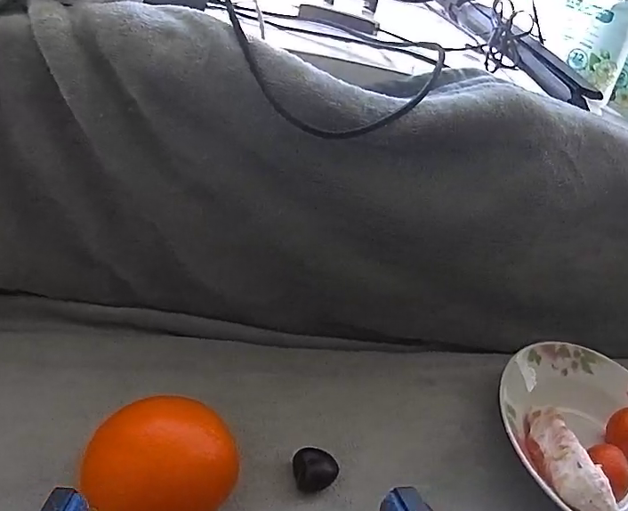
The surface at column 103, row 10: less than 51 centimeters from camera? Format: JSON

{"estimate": true}

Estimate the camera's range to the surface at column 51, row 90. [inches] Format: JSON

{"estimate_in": 9.9}

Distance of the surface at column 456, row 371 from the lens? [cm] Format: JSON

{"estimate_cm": 38.4}

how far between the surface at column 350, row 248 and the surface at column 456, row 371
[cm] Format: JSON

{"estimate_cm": 13.5}

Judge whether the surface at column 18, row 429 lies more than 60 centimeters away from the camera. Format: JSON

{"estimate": false}

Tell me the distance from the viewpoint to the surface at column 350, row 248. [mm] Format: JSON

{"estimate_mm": 322}

